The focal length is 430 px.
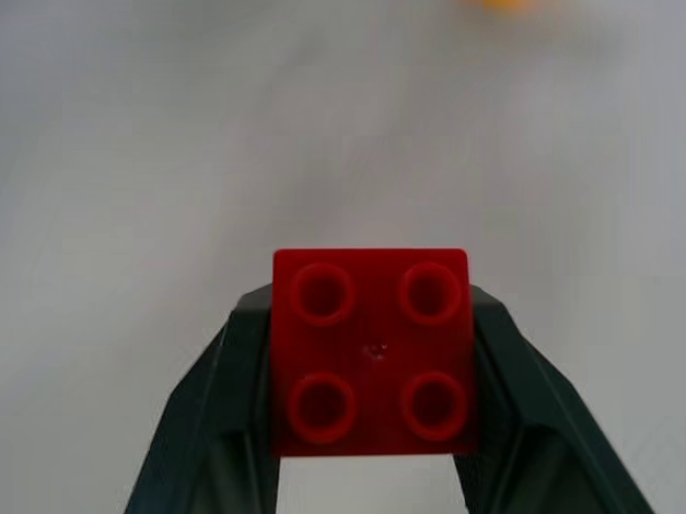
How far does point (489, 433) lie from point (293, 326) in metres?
0.033

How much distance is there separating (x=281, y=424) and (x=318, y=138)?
0.453ft

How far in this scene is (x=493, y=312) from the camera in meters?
0.073

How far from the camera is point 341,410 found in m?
0.066

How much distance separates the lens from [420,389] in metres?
0.067

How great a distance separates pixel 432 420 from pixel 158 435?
40mm

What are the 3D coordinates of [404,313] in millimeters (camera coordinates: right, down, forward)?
(10, 9, 68)

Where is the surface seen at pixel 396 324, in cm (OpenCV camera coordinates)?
(0.8, 1.1, 6.8)

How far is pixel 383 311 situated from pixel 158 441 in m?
0.037

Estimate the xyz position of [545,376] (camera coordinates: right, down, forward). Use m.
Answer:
(0.029, 0.017, 0.062)

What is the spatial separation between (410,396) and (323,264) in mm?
24

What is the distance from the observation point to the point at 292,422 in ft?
0.210

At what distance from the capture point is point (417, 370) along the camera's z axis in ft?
0.221

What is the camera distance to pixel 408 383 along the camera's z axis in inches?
2.62

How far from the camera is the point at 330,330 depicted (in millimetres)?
68

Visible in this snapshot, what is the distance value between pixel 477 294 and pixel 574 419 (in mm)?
26

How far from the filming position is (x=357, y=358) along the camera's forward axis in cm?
6.7

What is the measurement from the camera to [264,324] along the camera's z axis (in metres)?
0.070
